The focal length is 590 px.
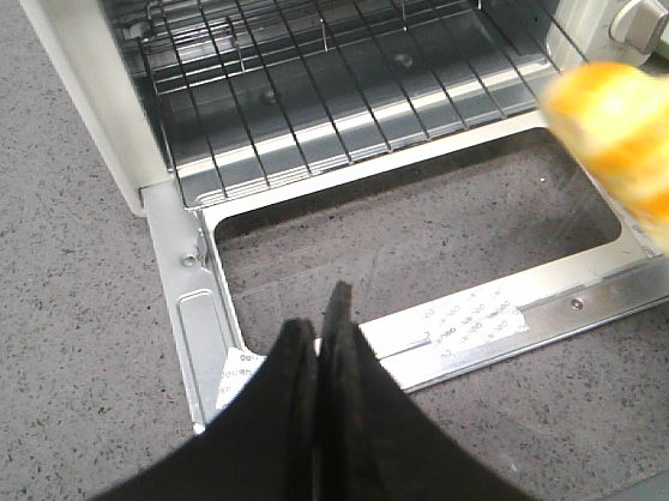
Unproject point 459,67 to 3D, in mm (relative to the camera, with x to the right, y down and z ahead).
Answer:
(84, -123, 393)

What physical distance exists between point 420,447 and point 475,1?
1.406ft

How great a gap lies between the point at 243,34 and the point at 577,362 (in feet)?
0.994

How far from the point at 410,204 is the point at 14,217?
0.847ft

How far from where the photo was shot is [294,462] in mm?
74

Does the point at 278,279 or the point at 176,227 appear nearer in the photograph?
the point at 176,227

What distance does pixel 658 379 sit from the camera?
0.322 metres

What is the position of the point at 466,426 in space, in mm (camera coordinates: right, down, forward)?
(69, 91, 312)

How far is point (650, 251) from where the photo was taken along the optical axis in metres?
0.324

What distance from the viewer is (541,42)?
387mm

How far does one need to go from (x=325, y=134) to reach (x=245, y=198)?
2.58 inches

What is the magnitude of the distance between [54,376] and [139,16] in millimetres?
248

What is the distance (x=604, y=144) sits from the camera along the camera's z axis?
0.813ft

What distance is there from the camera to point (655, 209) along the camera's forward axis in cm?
23.8

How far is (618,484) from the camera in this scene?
296mm

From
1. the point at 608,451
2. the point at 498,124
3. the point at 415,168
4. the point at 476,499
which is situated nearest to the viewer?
the point at 476,499

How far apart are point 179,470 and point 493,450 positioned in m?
0.270

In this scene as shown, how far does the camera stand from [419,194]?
38.7 cm

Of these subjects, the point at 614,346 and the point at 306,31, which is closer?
the point at 614,346

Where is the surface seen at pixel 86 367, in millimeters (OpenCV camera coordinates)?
(-138, 65, 330)

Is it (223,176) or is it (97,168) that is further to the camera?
(97,168)

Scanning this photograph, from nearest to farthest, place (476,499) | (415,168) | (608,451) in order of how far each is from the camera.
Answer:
(476,499), (608,451), (415,168)

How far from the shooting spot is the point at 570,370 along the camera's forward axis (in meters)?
0.326
